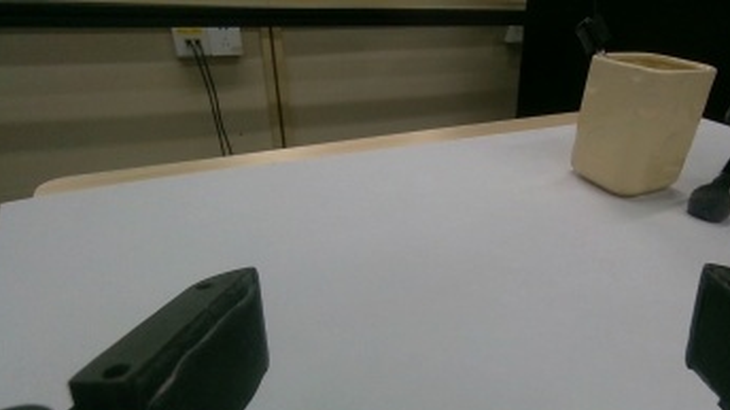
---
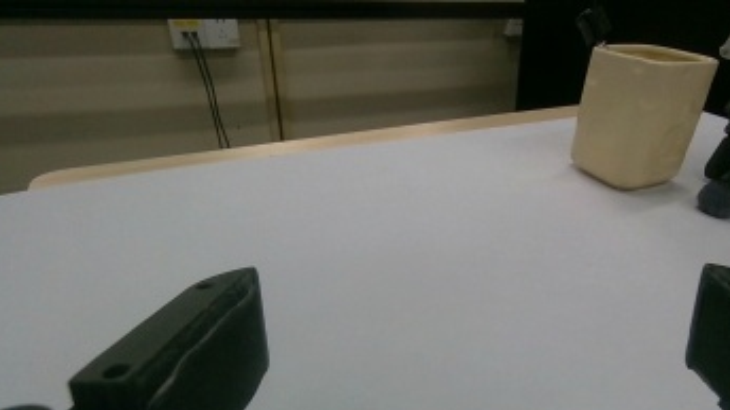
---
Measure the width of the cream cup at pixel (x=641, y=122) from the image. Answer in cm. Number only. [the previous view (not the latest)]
9.8

